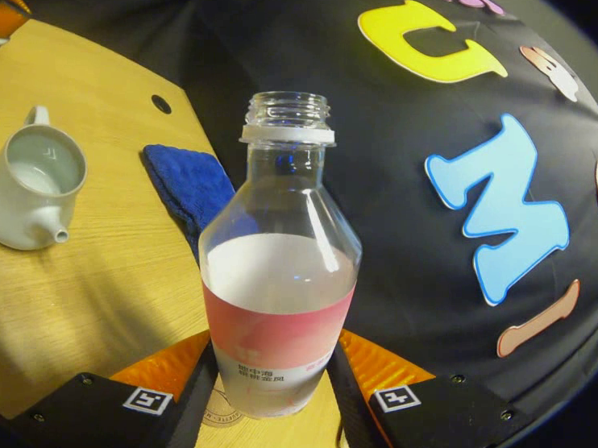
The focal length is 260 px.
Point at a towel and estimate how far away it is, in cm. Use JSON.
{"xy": [188, 182], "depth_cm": 32.7}
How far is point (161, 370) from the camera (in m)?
0.085
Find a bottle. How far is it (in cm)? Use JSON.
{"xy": [277, 261], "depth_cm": 7.2}
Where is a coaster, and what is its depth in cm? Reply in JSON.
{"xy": [222, 408], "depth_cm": 18.0}
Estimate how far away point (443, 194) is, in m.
0.408
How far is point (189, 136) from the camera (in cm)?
49.4
